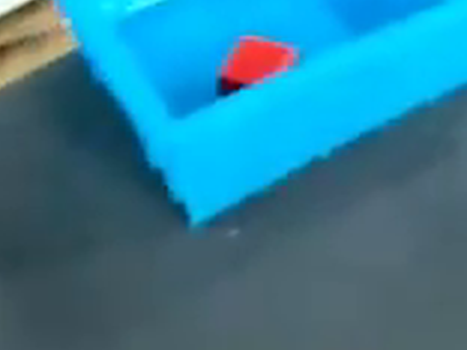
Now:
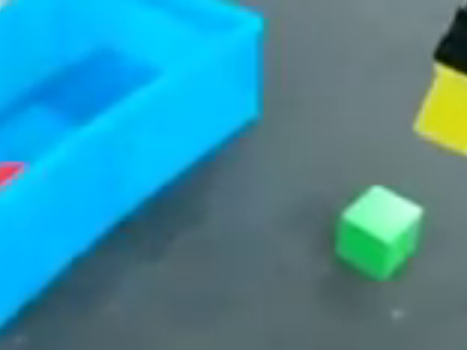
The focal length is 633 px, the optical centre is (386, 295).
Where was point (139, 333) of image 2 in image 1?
[370, 265]
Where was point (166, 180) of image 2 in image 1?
[421, 102]
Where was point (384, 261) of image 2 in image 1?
out of view
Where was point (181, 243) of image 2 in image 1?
[428, 177]
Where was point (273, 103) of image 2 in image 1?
out of view
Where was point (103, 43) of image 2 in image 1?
out of view
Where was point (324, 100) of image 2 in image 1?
out of view
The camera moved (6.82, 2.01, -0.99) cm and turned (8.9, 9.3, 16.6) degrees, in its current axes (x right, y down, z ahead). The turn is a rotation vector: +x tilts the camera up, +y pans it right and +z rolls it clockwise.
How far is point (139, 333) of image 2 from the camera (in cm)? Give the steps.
In image 1: (370, 265)
Lens distortion: too large to triangulate
Depth ≈ 28.4 cm
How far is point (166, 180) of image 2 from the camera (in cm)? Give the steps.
In image 1: (421, 102)
Lens distortion: too large to triangulate
Depth ≈ 33.9 cm
